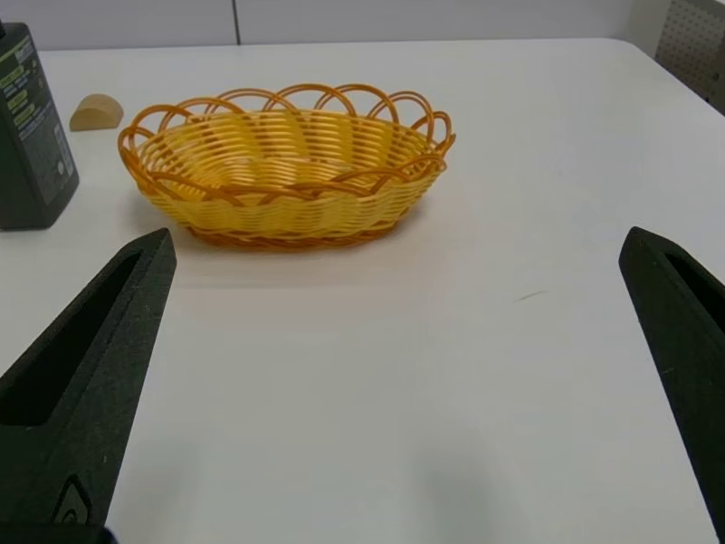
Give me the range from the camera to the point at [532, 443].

22.1 cm

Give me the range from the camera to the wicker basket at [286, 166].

35.4 cm

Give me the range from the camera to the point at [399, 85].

51.8 cm

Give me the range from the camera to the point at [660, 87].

50.3 cm

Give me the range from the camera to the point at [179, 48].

60.7 cm

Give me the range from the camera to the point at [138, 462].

21.4 cm

